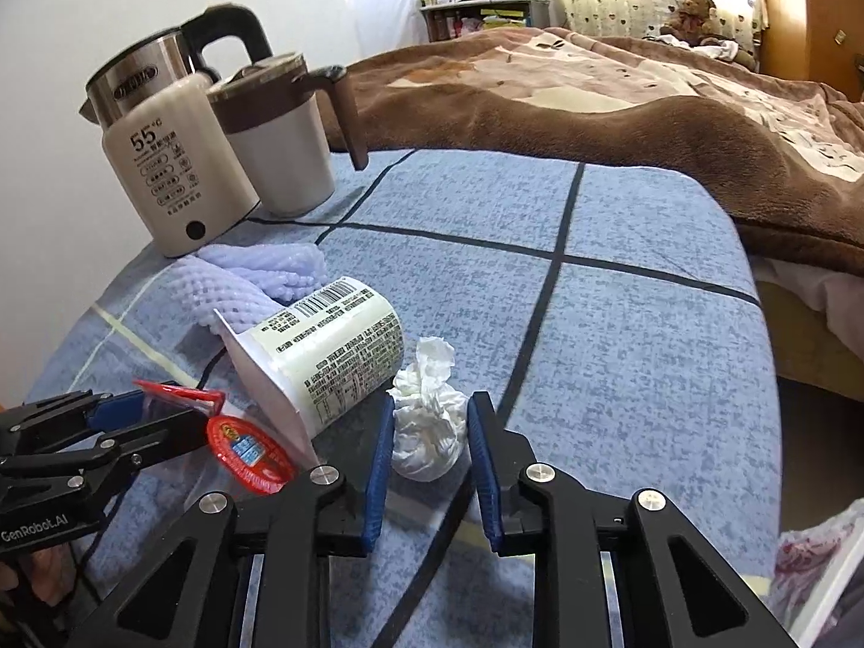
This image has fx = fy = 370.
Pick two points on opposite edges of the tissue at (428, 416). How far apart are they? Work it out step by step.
Real size ≈ 5.0 cm
Edges: (425, 337), (432, 480)
Size in the image = √((432 − 425)² + (480 − 337)²) = 143 px
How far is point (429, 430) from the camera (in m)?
0.11
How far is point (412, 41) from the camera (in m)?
1.79
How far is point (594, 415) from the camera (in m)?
0.14
